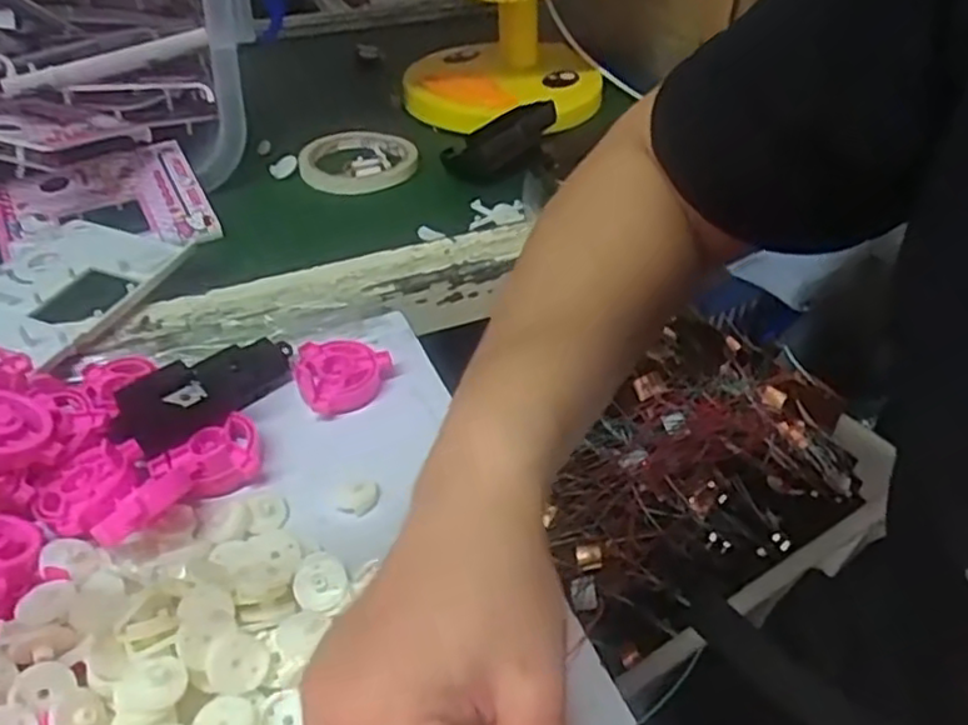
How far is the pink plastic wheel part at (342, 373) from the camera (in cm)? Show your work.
Opposite edges: (292, 370), (393, 370)
Actual size ≈ 5.9 cm
Size in pixels = 393 − 292 = 101 px
Focal length ≈ 790 px
Distance from the camera = focal length × actual size ÷ size in pixels = 790 × 5.9 ÷ 101 = 46.1 cm
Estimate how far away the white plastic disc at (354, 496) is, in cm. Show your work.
Opposite edges: (334, 497), (379, 497)
Actual size ≈ 2.3 cm
Size in pixels = 379 − 334 = 45 px
Distance from the camera = focal length × actual size ÷ size in pixels = 790 × 2.3 ÷ 45 = 40.4 cm
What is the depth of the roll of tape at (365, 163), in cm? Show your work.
Opposite edges: (298, 163), (418, 163)
Actual size ≈ 10.5 cm
Size in pixels = 418 − 298 = 120 px
Distance from the camera = focal length × actual size ÷ size in pixels = 790 × 10.5 ÷ 120 = 69.1 cm
